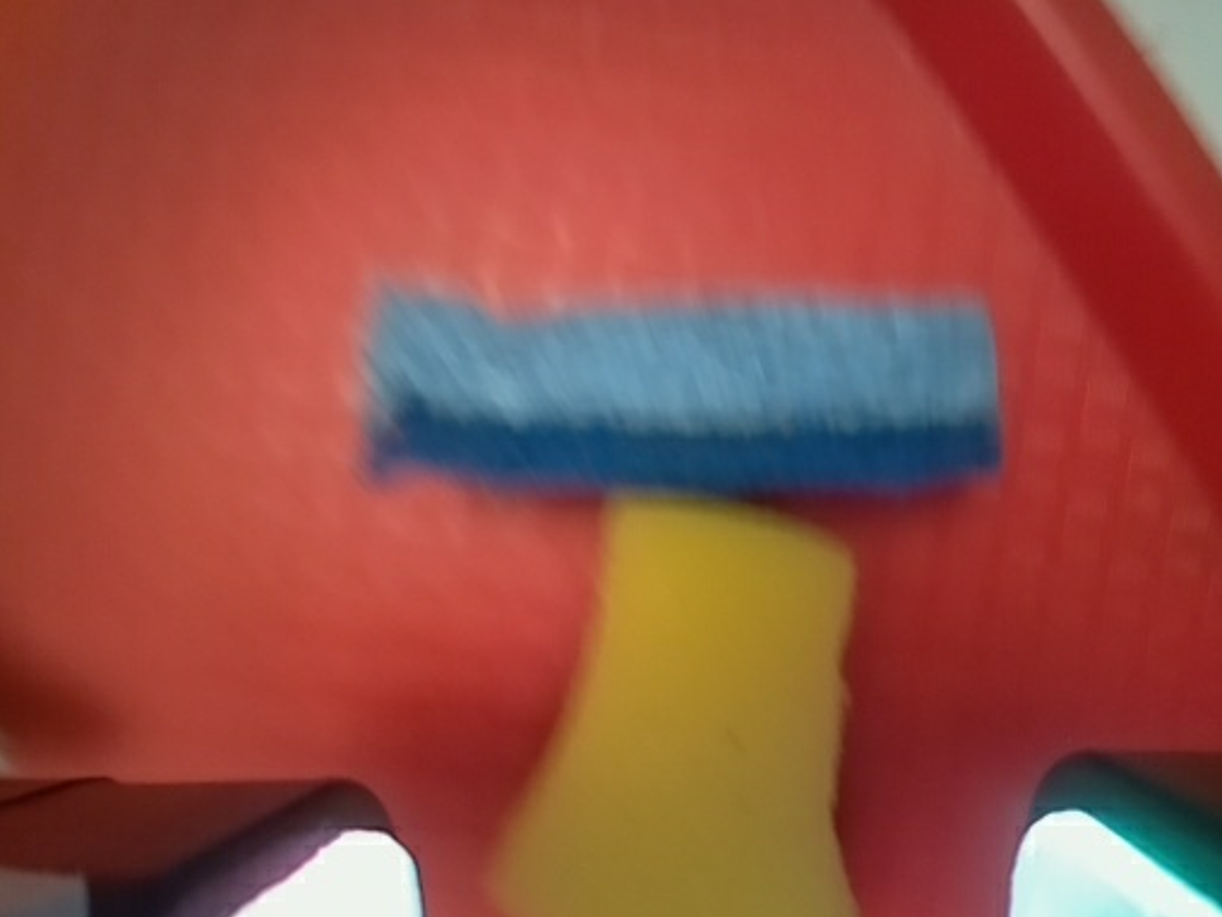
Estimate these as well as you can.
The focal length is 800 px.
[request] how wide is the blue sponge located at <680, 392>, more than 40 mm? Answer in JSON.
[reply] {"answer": false}
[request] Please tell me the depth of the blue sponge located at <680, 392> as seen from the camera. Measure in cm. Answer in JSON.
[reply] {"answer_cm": 7.7}
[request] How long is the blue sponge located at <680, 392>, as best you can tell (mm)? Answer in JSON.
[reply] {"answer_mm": 62}
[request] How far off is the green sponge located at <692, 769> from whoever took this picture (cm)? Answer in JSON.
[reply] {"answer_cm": 8.1}
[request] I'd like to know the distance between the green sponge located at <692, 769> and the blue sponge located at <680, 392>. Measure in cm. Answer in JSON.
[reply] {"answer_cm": 3.8}
